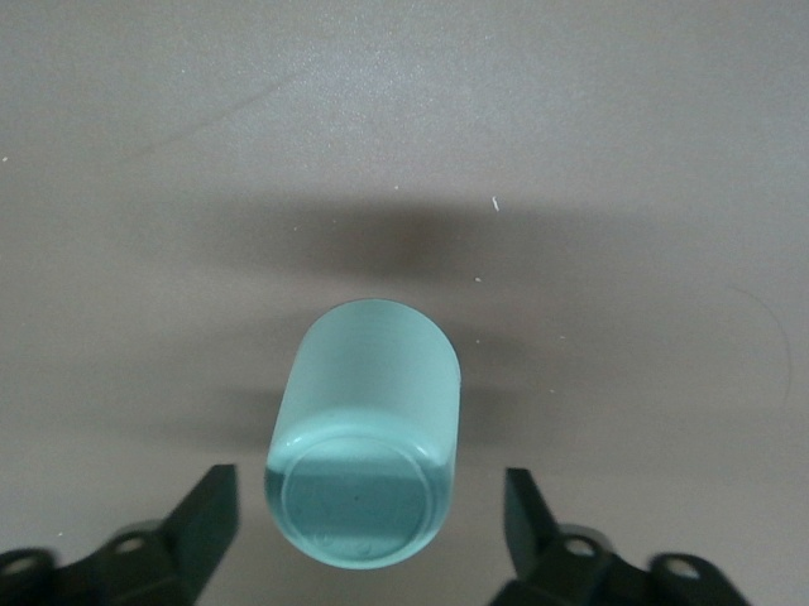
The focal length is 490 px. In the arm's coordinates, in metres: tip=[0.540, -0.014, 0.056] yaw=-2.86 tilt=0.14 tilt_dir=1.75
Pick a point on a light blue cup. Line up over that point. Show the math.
Light blue cup: pixel (360, 460)
Spot straight below the gripper: (375, 482)
Gap right in the image ≈ -0.002 m
Gap up in the image ≈ 0.021 m
Image right, in the arm's axes = (cos(yaw), sin(yaw)) = (cos(-2.86), sin(-2.86)) = (-0.961, -0.278)
Image up, in the arm's axes = (-sin(yaw), cos(yaw)) = (0.278, -0.961)
Move = gap right × image right + gap up × image up = -0.002 × (-0.961, -0.278) + 0.021 × (0.278, -0.961) = (0.008, -0.020) m
New position = tip + move = (0.540, -0.014) + (0.008, -0.020) = (0.548, -0.034) m
Length of the move = √(0.008² + (-0.020)²) = 0.022 m
Already lined up (within 0.02 m)? 0.022 ≥ 0.02, so no
